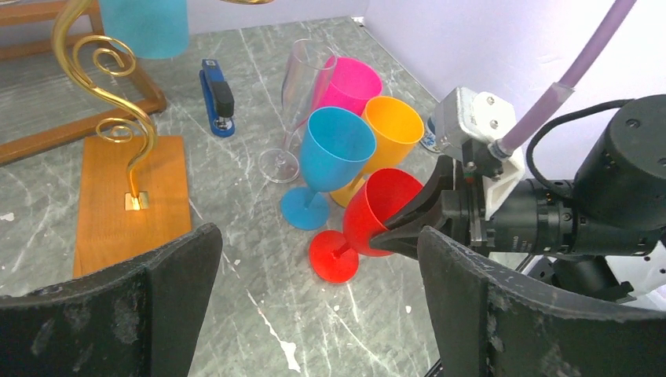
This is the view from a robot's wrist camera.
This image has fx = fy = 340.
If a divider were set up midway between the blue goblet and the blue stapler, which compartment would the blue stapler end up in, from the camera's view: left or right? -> left
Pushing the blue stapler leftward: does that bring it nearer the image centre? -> no
